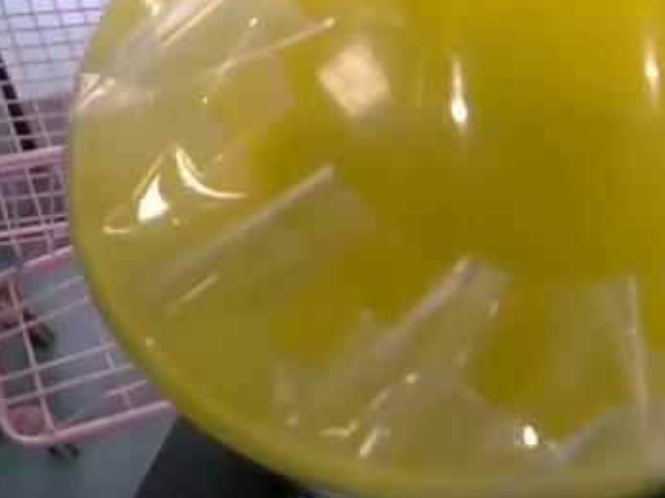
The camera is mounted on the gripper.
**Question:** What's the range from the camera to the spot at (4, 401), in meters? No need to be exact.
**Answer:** It's about 0.92 m away.

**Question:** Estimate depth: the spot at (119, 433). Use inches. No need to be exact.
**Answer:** 40 in or so.

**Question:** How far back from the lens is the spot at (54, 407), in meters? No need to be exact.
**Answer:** I'd say 0.99 m.

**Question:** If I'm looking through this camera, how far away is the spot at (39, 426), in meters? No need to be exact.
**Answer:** 0.93 m or so.

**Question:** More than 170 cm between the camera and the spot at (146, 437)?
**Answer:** no

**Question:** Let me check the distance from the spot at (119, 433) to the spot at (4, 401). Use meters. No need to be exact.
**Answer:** Just about 0.18 m.

